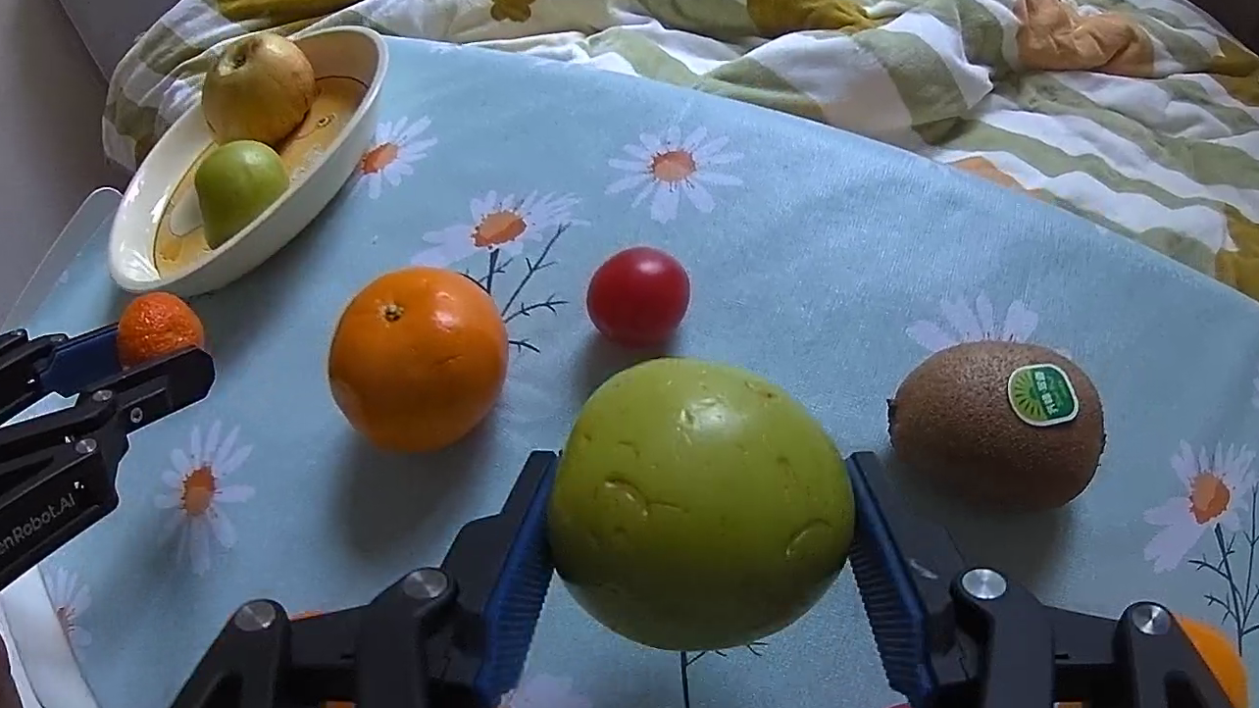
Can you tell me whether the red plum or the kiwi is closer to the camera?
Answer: The kiwi
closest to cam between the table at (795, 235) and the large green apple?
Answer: The large green apple
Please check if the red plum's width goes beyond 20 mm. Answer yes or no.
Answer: Yes
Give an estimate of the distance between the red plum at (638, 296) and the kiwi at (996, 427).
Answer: 109 mm
